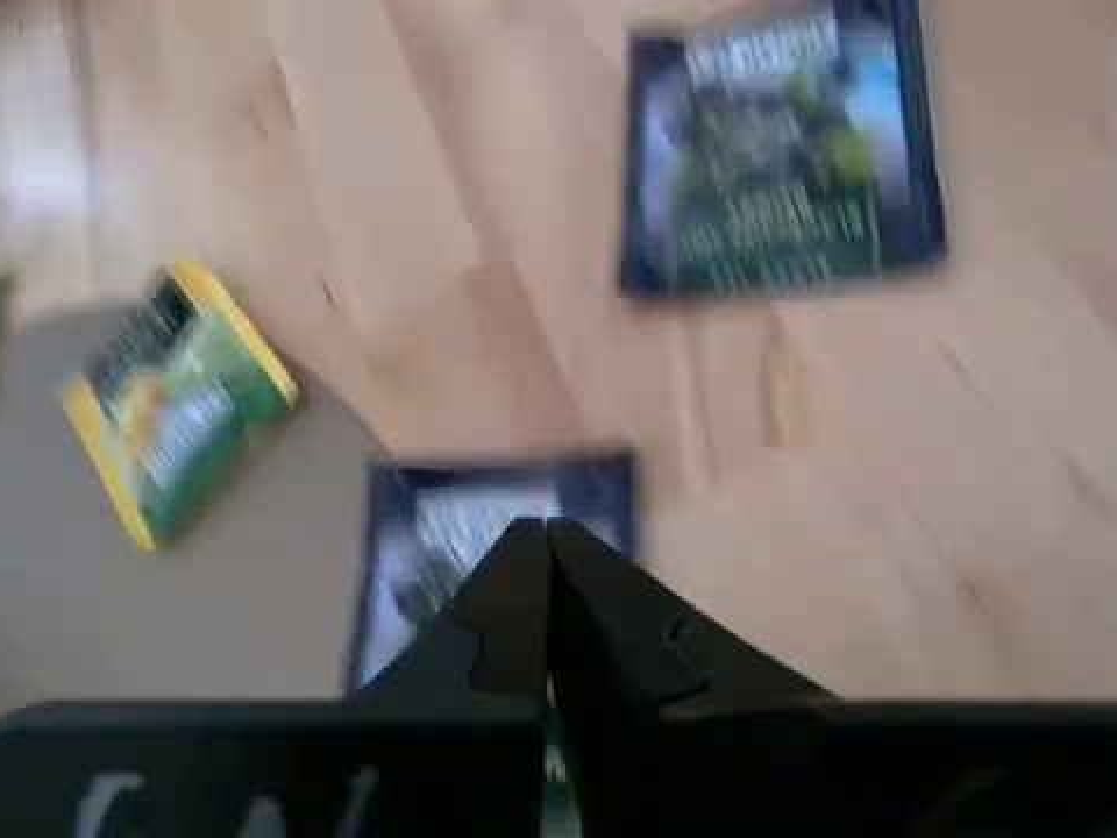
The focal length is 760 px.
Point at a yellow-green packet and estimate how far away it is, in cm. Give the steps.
Location: (180, 394)
Endpoints: (101, 473), (247, 319)
Span in the image = √((247 - 101)² + (473 - 319)²) = 212 px
Real span ≈ 6.4 cm
Depth = focal length × real span / span in the image = 760 × 6.4 / 212 = 22.9 cm
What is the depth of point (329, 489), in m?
0.190
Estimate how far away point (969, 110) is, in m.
0.154
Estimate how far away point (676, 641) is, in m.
0.068
